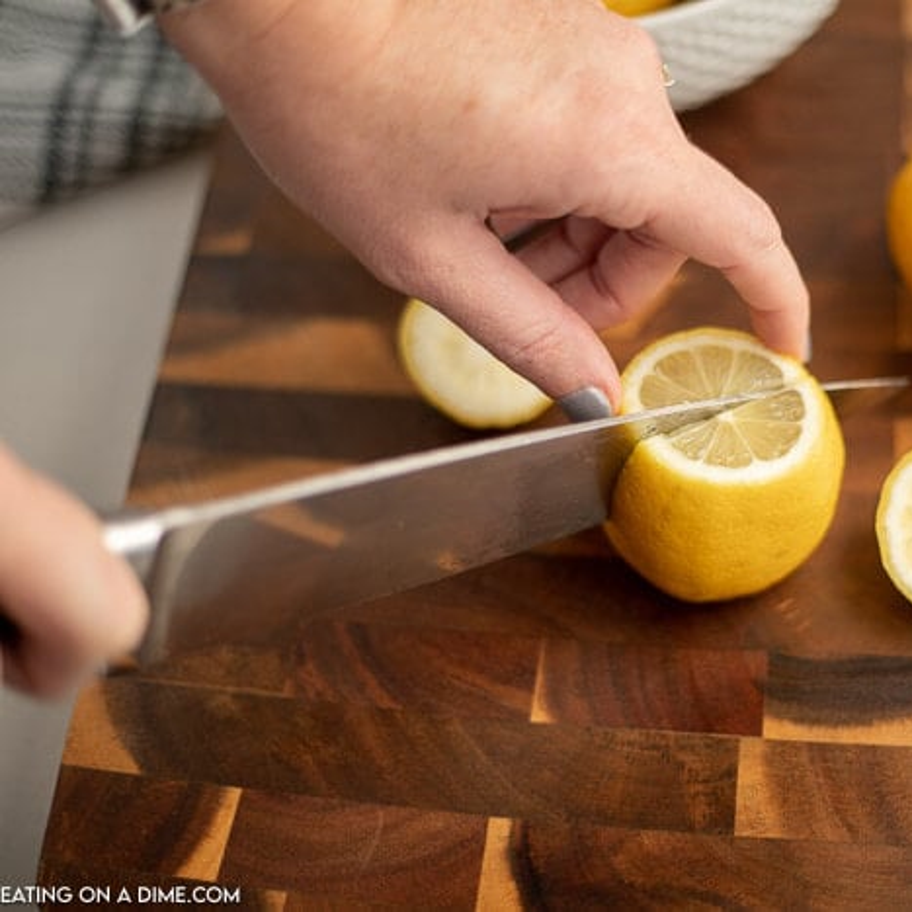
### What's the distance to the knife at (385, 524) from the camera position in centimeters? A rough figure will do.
52 cm

